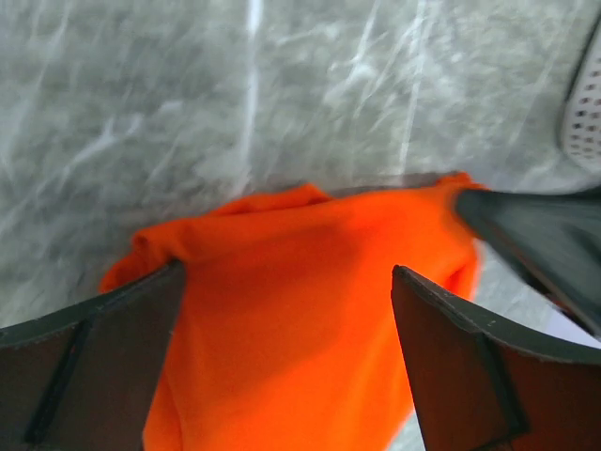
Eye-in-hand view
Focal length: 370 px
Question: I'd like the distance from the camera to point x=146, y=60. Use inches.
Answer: 4.8 inches

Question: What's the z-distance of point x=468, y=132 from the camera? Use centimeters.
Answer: 25.9 centimeters

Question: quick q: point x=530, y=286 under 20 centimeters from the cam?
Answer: no

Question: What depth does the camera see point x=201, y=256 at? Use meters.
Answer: 0.147 meters

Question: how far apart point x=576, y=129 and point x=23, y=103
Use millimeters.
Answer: 412 millimeters

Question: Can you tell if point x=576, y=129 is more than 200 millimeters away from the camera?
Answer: yes

